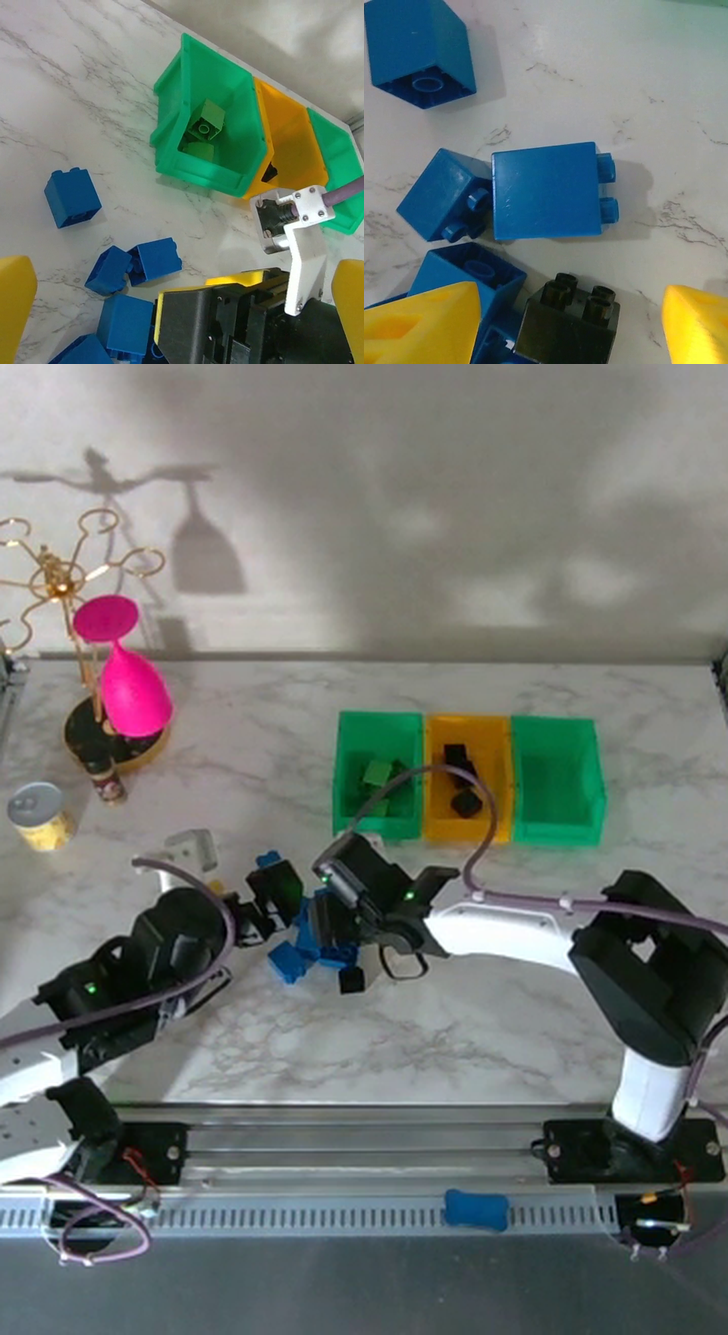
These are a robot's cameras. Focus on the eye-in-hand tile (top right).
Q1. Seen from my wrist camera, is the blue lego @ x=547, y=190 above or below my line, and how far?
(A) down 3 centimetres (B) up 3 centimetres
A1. (B) up 3 centimetres

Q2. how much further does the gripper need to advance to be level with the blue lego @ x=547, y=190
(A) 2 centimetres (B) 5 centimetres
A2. (A) 2 centimetres

